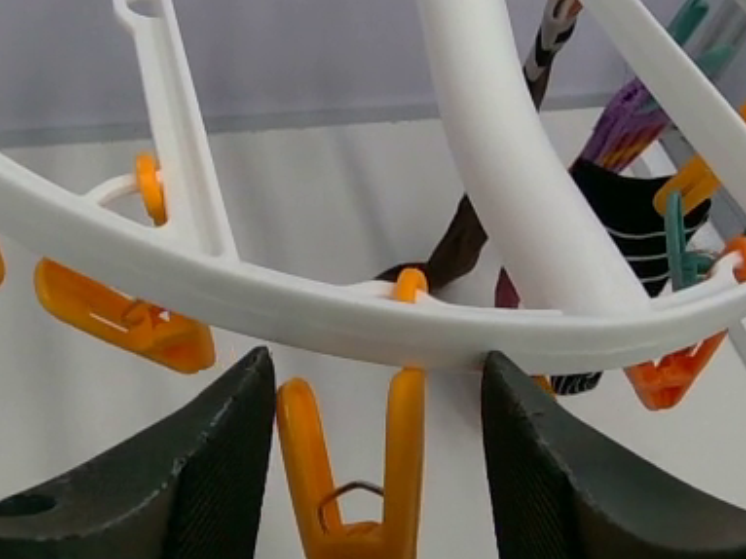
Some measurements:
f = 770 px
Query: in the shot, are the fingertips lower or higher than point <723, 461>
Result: higher
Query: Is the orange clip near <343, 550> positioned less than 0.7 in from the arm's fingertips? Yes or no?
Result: no
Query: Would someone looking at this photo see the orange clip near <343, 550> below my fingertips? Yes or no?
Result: yes
